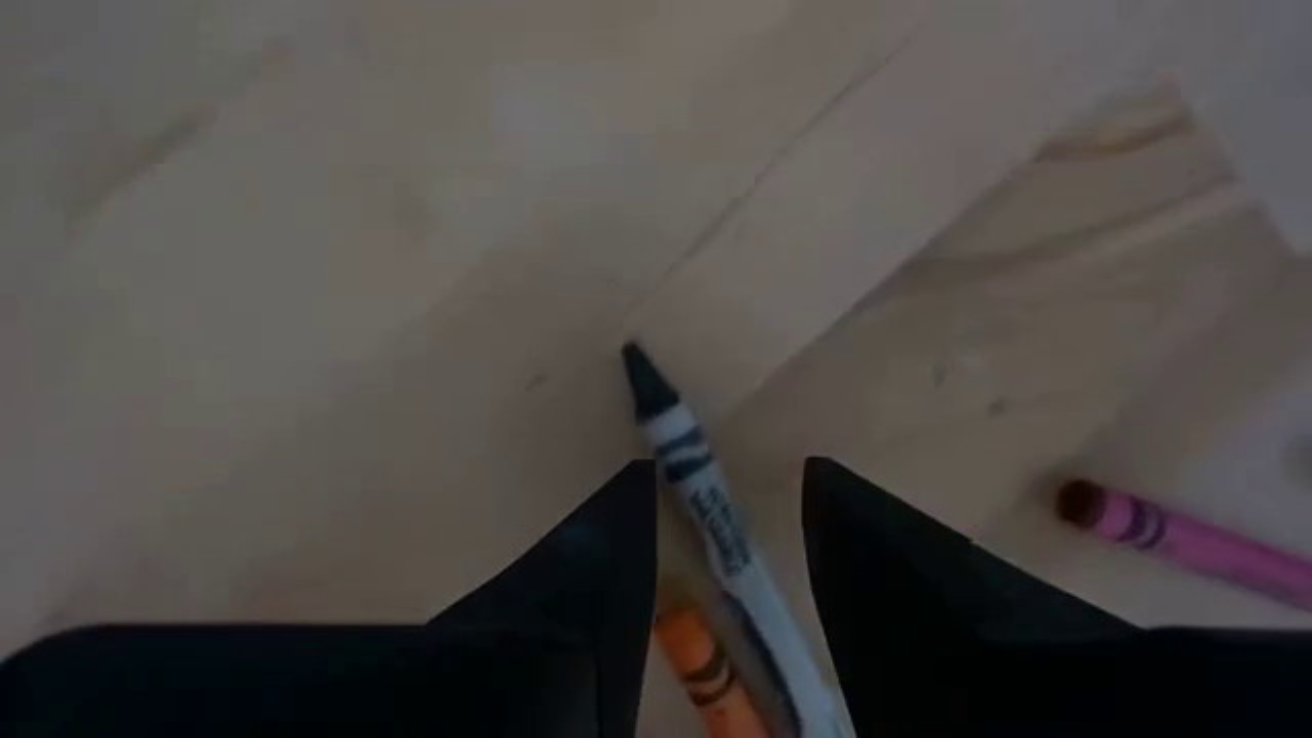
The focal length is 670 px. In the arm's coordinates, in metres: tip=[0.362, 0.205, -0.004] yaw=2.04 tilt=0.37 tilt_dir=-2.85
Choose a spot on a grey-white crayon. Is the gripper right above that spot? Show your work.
Grey-white crayon: pixel (708, 515)
Spot straight below the gripper: (725, 485)
Gap right in the image ≈ -0.003 m
Gap up in the image ≈ -0.005 m
Image right, in the arm's axes = (cos(yaw), sin(yaw)) = (cos(2.04), sin(2.04)) = (-0.452, 0.892)
Image up, in the arm's axes = (-sin(yaw), cos(yaw)) = (-0.892, -0.452)
Move = gap right · image right + gap up · image up = -0.003 · (-0.452, 0.892) + (-0.005) · (-0.892, -0.452) = (0.006, 0.000) m
Target = tip + move = (0.362, 0.205) + (0.006, 0.000) = (0.368, 0.205) m
Distance to move = √(0.006² + 0.000²) = 0.006 m
Lined up (within 0.02 m)? 0.006 < 0.02, so yes
